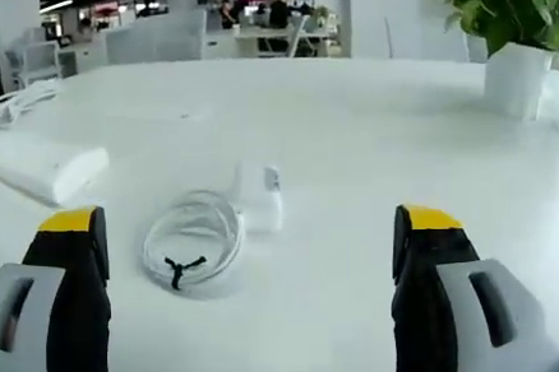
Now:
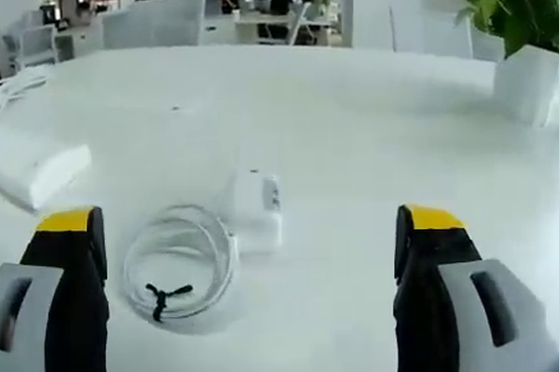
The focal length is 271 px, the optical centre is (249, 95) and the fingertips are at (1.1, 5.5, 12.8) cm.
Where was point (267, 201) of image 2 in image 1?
[269, 184]
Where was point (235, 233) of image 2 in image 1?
[242, 212]
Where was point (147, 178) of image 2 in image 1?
[161, 175]
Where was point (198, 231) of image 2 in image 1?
[210, 212]
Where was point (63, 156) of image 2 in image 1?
[82, 158]
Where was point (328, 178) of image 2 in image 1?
[325, 172]
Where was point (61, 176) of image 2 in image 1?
[80, 177]
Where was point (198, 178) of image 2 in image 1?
[208, 174]
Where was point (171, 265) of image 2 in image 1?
[186, 243]
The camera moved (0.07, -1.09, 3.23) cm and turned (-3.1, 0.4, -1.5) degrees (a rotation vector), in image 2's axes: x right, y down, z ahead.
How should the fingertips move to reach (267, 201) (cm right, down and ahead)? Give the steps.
Same point in image 1: (269, 184)
Lens distortion: small
Without the rotation = (269, 184) rotated by (3.1, -0.4, 1.5) degrees = (265, 168)
Parallax in y = 168 - 201 = -33 px
Pixels from centre = 168 - 95 = 73 px
Depth = (focal length · move down - pixels from centre · move ahead) / parallax = (271 · (-1.09) - 73 · 3.23) / (-33) = (-295.39 - 235.79) / (-33) = -531.18 / (-33) = 16.1 cm
Right of the camera ≈ 1.2 cm
Down from the camera ≈ 6.7 cm
Offset = (right, down, depth) - fingertips = (1.2, 6.7, 16.1) - (1.1, 5.5, 12.8) = (0.1, 1.2, 3.3) cm
Is that point where the fingertips would close? no
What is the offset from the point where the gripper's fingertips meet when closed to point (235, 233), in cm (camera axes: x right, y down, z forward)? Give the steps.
Same point in image 1: (242, 212)
Lens distortion: too large to triangulate
Depth by eye ≈ 14.1 cm
Right of the camera ≈ -0.8 cm
Down from the camera ≈ 8.0 cm
Offset = (right, down, depth) - fingertips = (-0.8, 8.0, 14.1) - (1.1, 5.5, 12.8) = (-1.9, 2.5, 1.3) cm
Is that point where the fingertips would close? no
